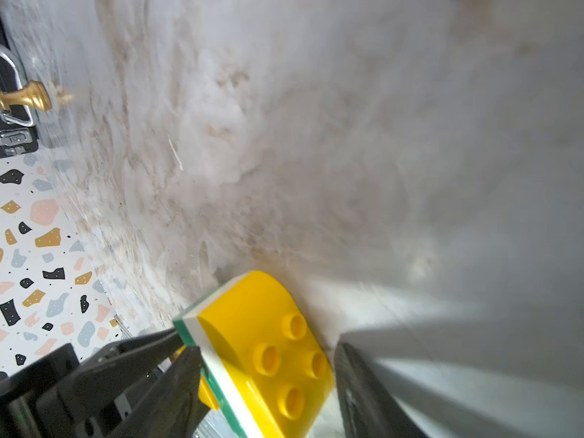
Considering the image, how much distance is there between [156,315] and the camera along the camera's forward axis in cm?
29.2

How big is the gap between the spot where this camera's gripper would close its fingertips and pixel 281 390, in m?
0.011

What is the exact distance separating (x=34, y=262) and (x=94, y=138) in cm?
59.3

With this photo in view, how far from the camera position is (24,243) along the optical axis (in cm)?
52.1

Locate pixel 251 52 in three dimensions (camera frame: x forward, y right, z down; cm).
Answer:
(7.2, -1.2, -4.6)

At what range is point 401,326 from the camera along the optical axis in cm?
7.7

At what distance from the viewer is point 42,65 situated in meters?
0.210

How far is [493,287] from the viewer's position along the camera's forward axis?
5.9cm

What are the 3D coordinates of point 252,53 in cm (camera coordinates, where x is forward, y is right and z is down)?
(7.2, -1.2, -4.6)

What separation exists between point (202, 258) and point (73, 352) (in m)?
0.102

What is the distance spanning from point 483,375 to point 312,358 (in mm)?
53

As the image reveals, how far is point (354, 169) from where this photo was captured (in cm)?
6.7

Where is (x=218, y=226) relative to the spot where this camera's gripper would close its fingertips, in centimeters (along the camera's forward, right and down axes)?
(2.6, -3.0, -4.7)

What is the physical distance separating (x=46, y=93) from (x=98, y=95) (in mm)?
157

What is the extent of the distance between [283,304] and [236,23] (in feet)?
0.304

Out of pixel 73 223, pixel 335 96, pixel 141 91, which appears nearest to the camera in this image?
pixel 335 96

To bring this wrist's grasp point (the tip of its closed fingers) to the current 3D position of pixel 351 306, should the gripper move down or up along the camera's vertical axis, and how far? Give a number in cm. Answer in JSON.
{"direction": "up", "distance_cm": 2.2}

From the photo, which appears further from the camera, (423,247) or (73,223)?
(73,223)

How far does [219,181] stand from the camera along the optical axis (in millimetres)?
106

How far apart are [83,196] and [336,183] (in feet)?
1.266

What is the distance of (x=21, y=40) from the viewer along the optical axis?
0.224 meters

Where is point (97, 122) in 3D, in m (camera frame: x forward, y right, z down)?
(0.174, -0.149, -0.069)

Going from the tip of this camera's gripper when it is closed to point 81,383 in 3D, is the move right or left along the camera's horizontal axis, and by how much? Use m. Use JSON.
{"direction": "left", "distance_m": 0.097}

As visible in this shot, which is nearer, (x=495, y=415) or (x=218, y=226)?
(x=495, y=415)

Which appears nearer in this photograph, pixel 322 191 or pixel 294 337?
pixel 322 191

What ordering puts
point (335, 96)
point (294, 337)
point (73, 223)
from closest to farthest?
1. point (335, 96)
2. point (294, 337)
3. point (73, 223)

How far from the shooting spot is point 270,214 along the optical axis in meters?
0.094
